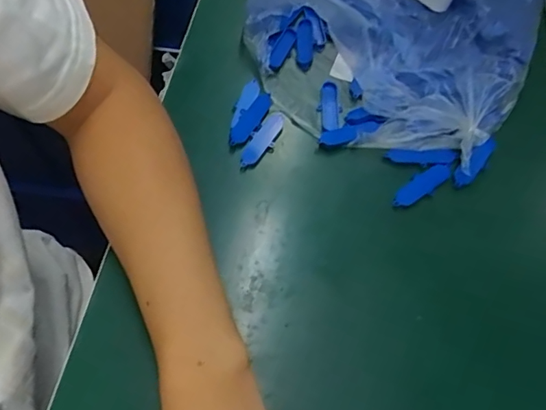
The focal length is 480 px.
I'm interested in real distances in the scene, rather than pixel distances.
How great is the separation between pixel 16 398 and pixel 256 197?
0.785 ft

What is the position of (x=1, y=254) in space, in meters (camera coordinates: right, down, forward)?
(-0.187, 0.034, 0.320)

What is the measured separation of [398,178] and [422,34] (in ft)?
0.47

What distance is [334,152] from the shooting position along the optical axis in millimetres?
409

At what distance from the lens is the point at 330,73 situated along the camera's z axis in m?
0.45

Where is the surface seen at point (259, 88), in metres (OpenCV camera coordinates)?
(-0.012, -0.103, 0.422)

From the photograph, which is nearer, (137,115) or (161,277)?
(161,277)

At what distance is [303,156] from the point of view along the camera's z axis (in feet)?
1.34

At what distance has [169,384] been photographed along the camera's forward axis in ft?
0.89

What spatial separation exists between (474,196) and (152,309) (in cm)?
26.1

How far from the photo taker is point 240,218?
14.73 inches

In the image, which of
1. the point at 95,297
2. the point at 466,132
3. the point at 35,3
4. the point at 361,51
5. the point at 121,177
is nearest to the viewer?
the point at 35,3

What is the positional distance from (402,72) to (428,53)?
0.100 feet

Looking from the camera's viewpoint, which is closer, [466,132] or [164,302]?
[164,302]

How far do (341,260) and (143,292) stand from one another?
0.15m

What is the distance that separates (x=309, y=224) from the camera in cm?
37.1

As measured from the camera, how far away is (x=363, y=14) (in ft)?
1.42

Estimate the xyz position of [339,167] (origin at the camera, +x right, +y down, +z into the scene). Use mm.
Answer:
(54, -32, 404)

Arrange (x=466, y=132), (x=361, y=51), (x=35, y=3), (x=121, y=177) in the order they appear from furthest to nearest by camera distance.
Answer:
(x=361, y=51) > (x=466, y=132) > (x=121, y=177) > (x=35, y=3)

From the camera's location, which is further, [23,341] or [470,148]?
[470,148]

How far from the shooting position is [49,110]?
0.984ft

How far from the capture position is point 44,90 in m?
0.28

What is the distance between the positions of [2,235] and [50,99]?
99 millimetres
